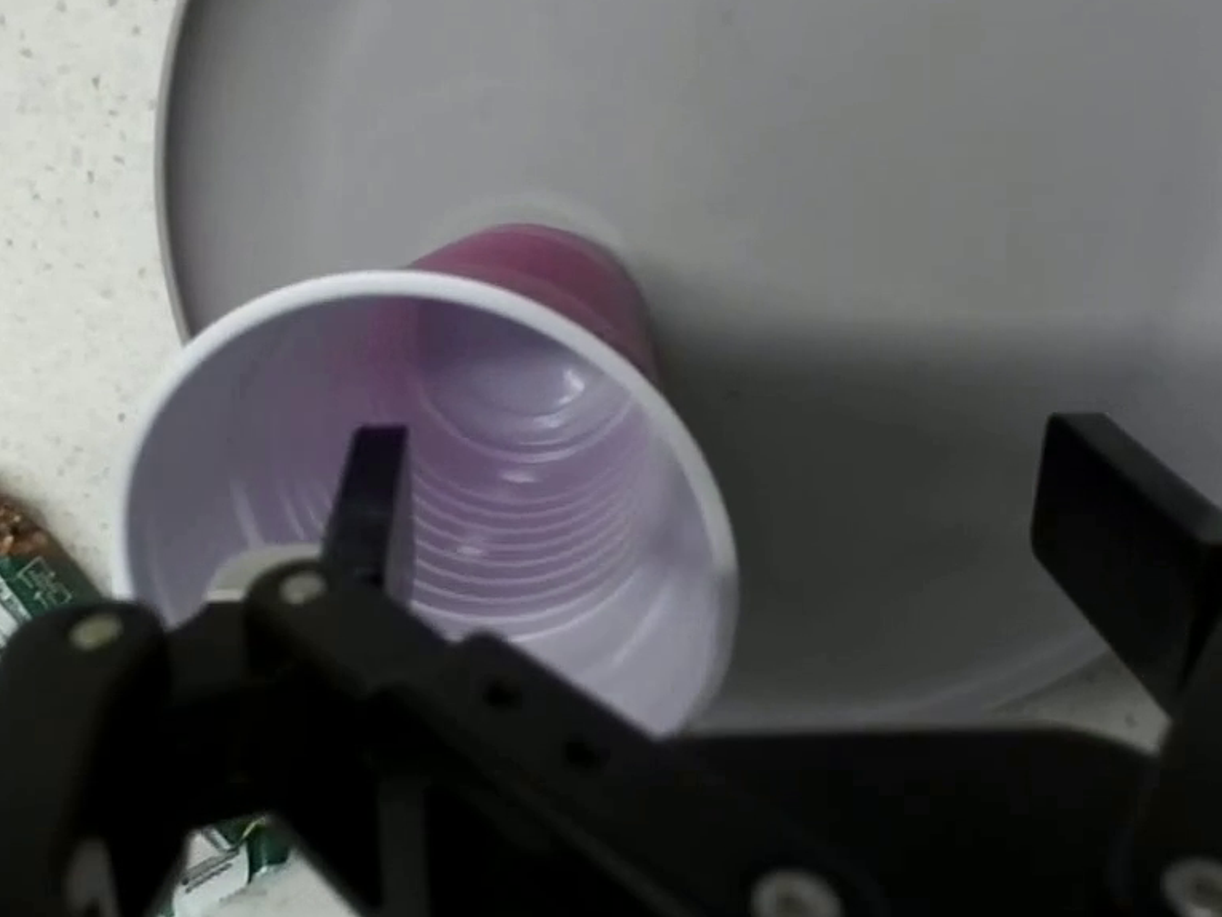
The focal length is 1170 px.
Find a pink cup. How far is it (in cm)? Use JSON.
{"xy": [476, 345], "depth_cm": 27.0}
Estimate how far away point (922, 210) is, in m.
0.261
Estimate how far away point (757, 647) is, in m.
0.291
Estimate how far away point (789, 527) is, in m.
0.285
